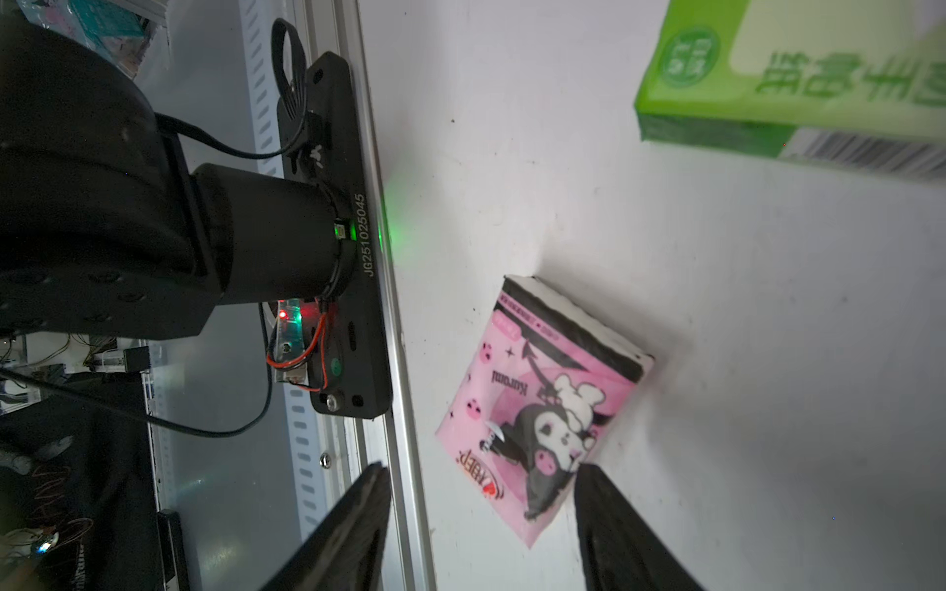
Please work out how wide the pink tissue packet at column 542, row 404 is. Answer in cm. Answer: Around 4.9 centimetres, I'd say.
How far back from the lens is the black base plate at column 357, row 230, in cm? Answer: Depth: 18.2 centimetres.
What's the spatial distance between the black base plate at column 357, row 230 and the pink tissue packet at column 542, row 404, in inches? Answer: approx 5.2 inches
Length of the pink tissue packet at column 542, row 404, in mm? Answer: 72 millimetres.
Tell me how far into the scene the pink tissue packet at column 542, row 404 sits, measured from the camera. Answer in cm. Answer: Roughly 10.7 centimetres from the viewpoint.
